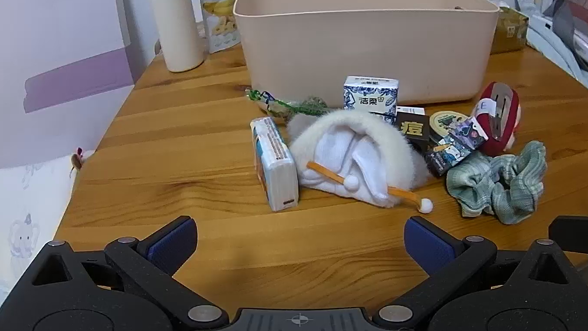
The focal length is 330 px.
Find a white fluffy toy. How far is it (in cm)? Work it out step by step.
Location: (370, 160)
Edges: (346, 197), (368, 113)
Apparent size = √((368 - 346)² + (197 - 113)²) = 87 px
True size ≈ 6.8 cm
Distance = focal length · true size / apparent size = 330 · 6.8 / 87 = 25.8 cm
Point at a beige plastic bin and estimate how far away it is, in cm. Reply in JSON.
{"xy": [307, 32], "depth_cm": 28.8}
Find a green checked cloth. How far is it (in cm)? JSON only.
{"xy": [496, 191], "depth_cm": 21.7}
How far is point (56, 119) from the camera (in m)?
0.688
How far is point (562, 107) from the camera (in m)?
0.341
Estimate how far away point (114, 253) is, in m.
0.083
